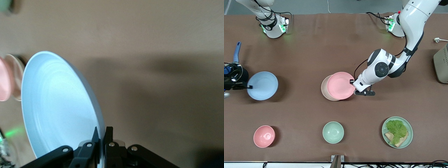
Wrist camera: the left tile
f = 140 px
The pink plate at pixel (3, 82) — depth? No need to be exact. 0.55 m or so.
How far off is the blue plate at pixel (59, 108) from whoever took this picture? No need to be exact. About 0.21 m from the camera.
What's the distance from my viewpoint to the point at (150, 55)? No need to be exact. About 0.25 m from the camera.
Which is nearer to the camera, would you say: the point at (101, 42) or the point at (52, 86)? I'd say the point at (52, 86).
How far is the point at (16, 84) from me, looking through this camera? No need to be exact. Approximately 0.55 m.
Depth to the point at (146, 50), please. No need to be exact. 0.25 m or so.
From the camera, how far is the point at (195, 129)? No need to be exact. It's about 0.24 m away.
